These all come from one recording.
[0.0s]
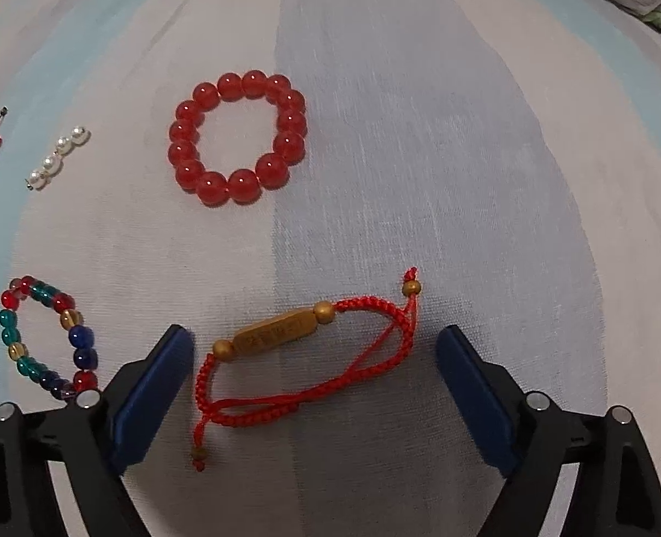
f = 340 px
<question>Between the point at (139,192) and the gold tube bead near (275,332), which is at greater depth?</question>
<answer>the point at (139,192)</answer>
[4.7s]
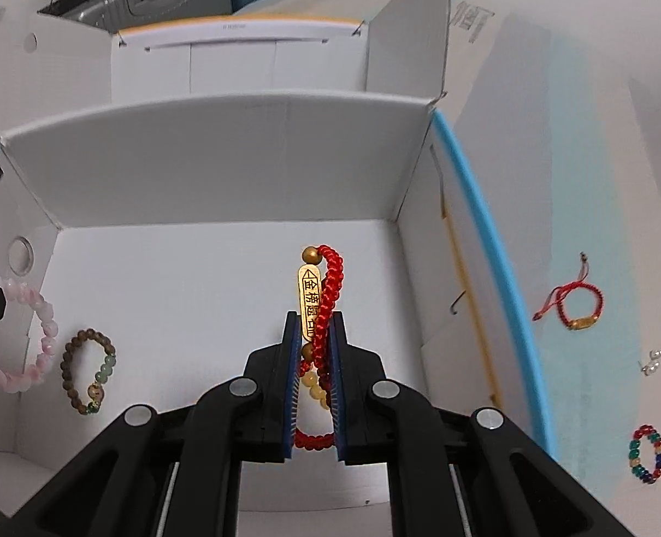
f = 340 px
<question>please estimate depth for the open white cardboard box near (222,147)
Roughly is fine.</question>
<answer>around 204 mm</answer>
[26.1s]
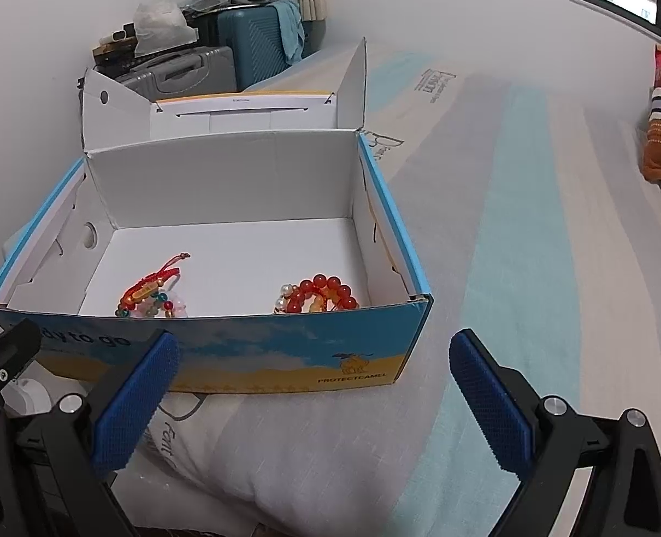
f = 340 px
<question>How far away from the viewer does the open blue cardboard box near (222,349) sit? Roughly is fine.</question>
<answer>around 204 mm</answer>
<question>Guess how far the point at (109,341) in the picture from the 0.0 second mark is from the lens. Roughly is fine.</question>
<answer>around 113 mm</answer>
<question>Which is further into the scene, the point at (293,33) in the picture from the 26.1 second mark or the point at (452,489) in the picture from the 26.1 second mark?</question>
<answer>the point at (293,33) in the picture from the 26.1 second mark</answer>
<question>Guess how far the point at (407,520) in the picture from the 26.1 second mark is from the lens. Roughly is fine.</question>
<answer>around 190 mm</answer>
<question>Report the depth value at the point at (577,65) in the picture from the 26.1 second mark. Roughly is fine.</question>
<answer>around 792 mm</answer>
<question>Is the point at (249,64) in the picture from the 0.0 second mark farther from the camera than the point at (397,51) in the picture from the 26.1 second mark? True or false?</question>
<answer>false</answer>
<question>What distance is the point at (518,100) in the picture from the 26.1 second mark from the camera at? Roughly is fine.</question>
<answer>around 852 mm</answer>
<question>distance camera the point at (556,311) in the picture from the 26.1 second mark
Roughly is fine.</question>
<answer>around 314 mm</answer>
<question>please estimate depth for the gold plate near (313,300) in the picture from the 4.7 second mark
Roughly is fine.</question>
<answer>around 121 mm</answer>
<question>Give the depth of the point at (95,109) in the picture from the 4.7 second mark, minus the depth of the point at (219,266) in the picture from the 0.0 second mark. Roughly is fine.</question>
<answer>38 mm</answer>
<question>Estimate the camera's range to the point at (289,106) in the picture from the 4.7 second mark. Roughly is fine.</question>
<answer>around 183 mm</answer>
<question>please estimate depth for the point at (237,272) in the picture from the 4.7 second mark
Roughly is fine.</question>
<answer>around 250 mm</answer>
